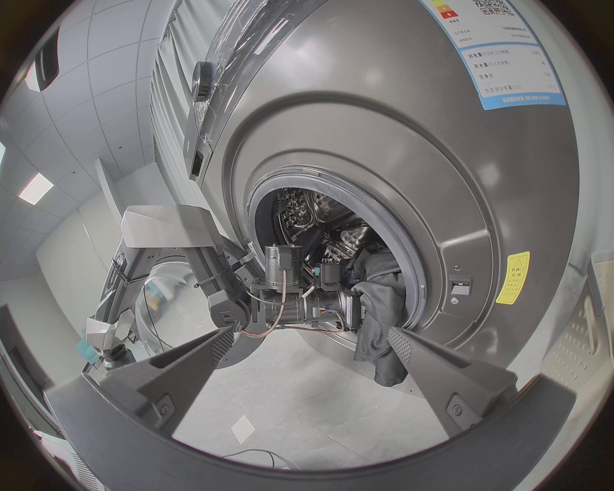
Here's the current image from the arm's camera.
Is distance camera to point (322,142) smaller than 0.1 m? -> no
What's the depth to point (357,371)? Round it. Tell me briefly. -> 0.46 m from the camera.
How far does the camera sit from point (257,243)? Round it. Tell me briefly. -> Maybe 0.34 m.
